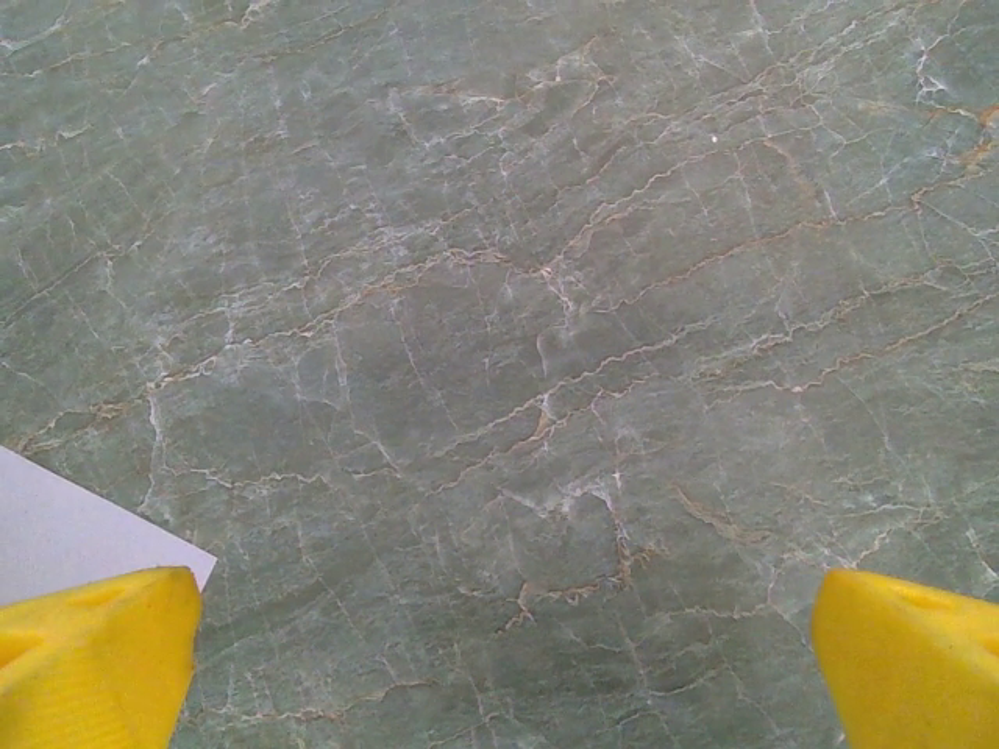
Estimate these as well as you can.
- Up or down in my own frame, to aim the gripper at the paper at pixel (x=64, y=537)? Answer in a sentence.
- Go down.
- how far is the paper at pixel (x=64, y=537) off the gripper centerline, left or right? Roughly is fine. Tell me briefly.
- Estimate: 6 in left.
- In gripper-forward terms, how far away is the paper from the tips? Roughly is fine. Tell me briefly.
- Roughly 4 in.
